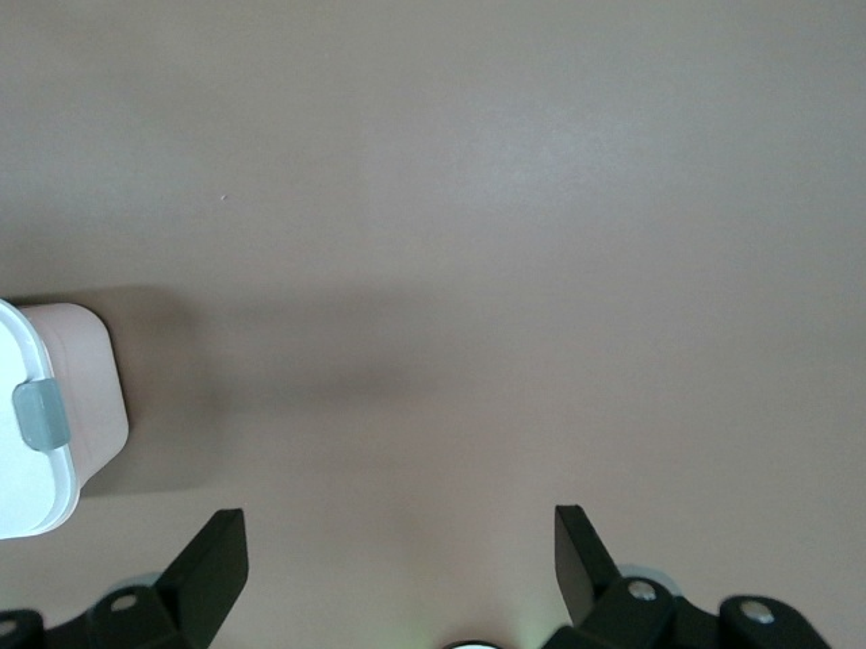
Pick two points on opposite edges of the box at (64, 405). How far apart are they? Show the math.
Actual span ~ 22.4 cm
Edge pixels: (64, 304), (64, 521)
Span in the image = 521 - 304 = 217 px
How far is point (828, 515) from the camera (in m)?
0.637
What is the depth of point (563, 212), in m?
0.570
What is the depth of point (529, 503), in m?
0.647
